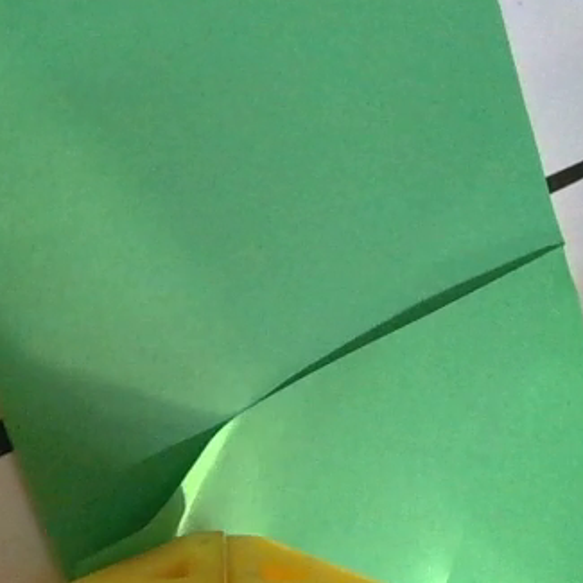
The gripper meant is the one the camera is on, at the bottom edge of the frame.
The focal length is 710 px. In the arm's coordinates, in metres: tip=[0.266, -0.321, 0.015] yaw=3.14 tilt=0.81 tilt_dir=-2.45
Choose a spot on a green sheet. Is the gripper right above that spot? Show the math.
Green sheet: pixel (205, 119)
Spot straight below the gripper: (198, 559)
Error right in the picture ≈ 0.000 m
Error up in the picture ≈ 0.060 m
Picture right, in the arm's axes = (cos(yaw), sin(yaw)) = (cos(3.14), sin(3.14)) = (-1.000, 0.002)
Picture up, in the arm's axes = (-sin(yaw), cos(yaw)) = (-0.002, -1.000)
Move = error right × picture right + error up × picture up = 0.000 × (-1.000, 0.002) + 0.060 × (-0.002, -1.000) = (0.000, -0.060) m
Goal = tip + move = (0.266, -0.321) + (0.000, -0.060) = (0.266, -0.381) m
Distance to move = √(0.000² + (-0.060)²) = 0.060 m
Lined up (within 0.02 m)? 0.060 ≥ 0.02, so no
